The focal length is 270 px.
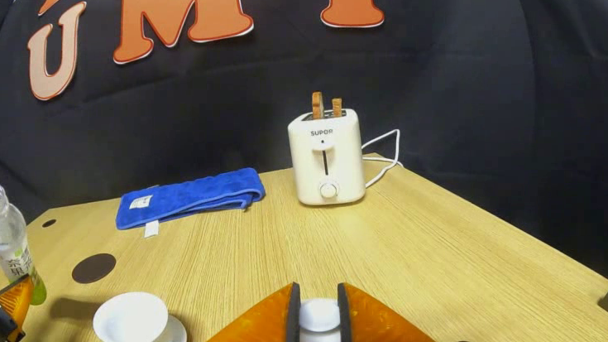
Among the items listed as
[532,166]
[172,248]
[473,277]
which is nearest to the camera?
[473,277]

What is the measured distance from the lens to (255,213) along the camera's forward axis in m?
0.528

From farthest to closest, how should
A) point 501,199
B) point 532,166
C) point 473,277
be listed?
1. point 501,199
2. point 532,166
3. point 473,277

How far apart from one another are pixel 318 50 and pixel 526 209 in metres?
0.853

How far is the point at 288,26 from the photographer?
59.2 centimetres

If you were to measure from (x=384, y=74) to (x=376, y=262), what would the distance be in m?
0.602

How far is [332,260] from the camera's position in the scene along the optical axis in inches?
13.19

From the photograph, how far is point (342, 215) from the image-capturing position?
1.520 feet

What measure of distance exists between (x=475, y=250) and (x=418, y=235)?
91 millimetres

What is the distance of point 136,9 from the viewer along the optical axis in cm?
47.0

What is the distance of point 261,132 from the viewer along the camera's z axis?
700 mm

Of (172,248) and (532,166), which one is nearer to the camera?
(172,248)

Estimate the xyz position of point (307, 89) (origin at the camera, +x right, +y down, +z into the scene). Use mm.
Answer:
(8, -243, 675)

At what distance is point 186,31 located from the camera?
0.538 meters

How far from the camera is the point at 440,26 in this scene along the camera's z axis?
0.629 m

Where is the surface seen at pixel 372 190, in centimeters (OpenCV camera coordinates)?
(14.9, 4.9, 56.2)

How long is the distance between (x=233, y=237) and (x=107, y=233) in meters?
0.333

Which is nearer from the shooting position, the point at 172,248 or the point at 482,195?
the point at 172,248

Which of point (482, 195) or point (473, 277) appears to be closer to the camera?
point (473, 277)

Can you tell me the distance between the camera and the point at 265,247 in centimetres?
39.2

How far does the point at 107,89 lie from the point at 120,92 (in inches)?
1.79

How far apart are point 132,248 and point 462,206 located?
61.2 centimetres

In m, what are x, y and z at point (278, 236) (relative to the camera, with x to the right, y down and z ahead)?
(-0.042, 0.121, 0.421)
